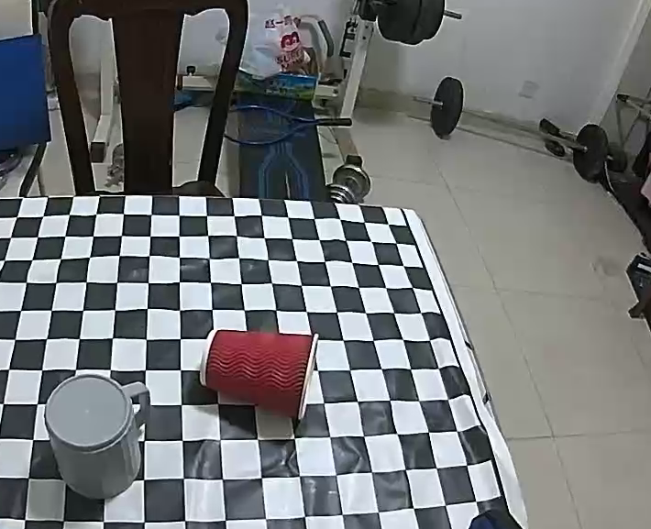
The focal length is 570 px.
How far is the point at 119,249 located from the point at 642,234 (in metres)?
2.654

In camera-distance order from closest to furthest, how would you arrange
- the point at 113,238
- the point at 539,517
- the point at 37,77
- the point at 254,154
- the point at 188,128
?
the point at 113,238, the point at 37,77, the point at 539,517, the point at 254,154, the point at 188,128

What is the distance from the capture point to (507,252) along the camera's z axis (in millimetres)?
2124

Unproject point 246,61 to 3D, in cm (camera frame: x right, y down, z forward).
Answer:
(-27.6, -77.7, 204.6)

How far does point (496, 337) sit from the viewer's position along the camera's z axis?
5.805 feet

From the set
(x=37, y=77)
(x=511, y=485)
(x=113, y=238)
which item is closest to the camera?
(x=511, y=485)

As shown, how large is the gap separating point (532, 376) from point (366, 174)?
3.049 ft

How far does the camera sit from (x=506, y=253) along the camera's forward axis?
212.2 cm

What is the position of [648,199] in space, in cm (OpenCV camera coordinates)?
(165.7, -38.4, 254.2)

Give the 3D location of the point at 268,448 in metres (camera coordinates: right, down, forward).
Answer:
(-0.056, 0.185, 0.547)

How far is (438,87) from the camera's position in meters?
2.656

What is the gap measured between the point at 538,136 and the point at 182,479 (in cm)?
294.6

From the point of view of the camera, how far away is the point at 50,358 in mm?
558

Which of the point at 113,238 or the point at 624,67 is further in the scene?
the point at 624,67

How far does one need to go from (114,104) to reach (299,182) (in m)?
0.982

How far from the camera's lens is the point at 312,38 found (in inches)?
89.59

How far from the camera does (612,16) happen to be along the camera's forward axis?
249.0 centimetres

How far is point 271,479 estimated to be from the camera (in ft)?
1.719

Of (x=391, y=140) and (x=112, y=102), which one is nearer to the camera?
(x=112, y=102)

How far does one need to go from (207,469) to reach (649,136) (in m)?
3.288

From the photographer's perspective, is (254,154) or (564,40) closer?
(254,154)

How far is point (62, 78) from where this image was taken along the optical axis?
3.478ft

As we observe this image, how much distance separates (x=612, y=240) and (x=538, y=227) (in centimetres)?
46.6
